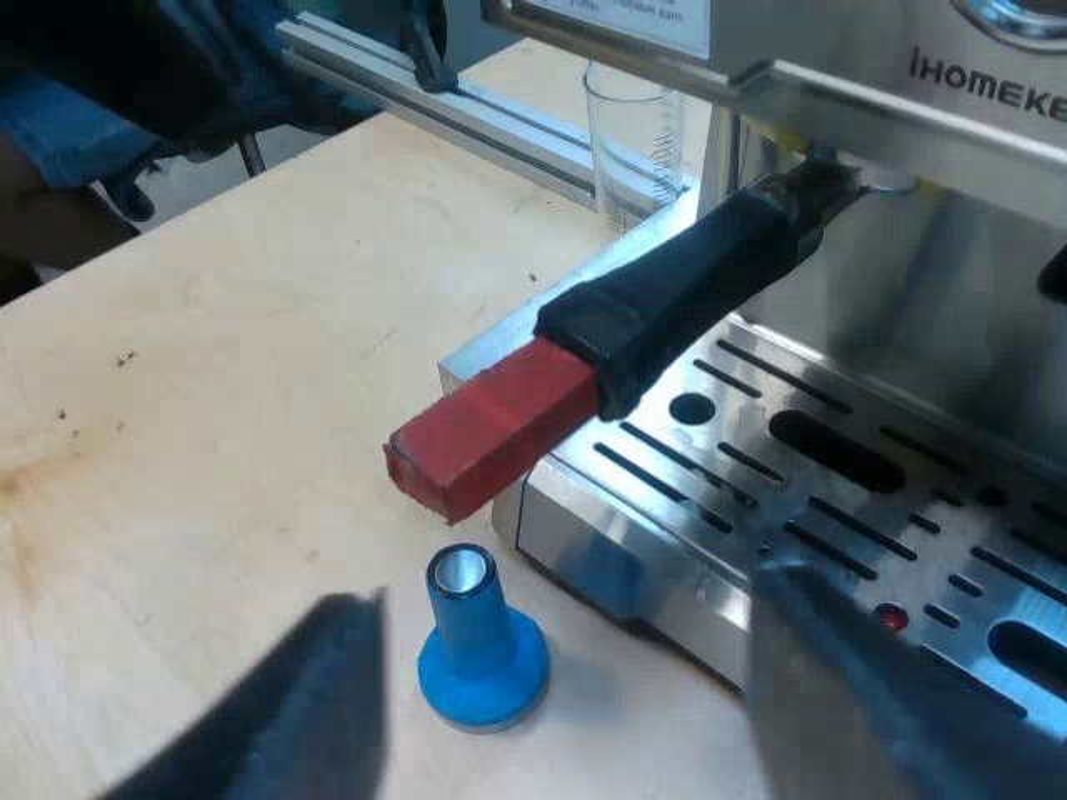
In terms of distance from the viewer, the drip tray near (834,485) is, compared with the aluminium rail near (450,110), closer.
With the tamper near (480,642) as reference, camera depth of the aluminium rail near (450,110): farther.
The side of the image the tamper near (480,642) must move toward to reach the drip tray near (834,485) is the right.
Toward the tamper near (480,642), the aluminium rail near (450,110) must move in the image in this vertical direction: down.
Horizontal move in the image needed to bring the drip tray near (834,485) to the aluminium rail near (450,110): left.
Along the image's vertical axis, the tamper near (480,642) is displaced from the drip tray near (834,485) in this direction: down.
